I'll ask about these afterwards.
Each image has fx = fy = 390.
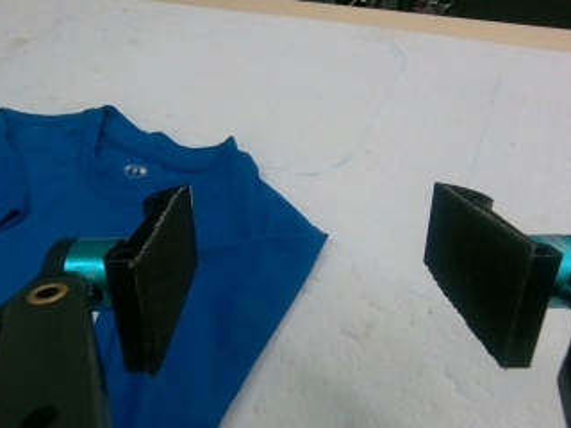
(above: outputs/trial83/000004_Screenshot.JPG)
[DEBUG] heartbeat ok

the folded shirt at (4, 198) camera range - 25 centimetres.
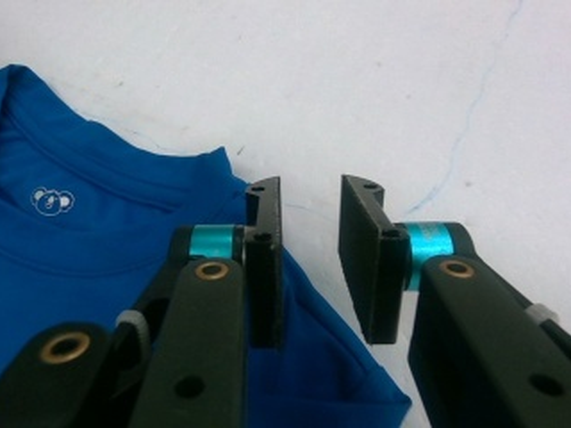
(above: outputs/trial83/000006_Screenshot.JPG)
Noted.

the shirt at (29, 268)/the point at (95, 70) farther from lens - The point at (95, 70).
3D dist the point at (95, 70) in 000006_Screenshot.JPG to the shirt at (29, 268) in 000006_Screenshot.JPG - 11 centimetres.
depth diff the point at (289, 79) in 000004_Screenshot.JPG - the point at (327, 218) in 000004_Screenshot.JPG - 10 centimetres.
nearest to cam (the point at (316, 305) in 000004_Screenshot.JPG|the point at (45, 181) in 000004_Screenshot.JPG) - The point at (316, 305) in 000004_Screenshot.JPG.
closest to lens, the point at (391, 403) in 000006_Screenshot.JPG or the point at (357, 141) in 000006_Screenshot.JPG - The point at (391, 403) in 000006_Screenshot.JPG.
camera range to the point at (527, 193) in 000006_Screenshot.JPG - 14 centimetres.
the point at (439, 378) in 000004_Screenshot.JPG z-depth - 16 centimetres.
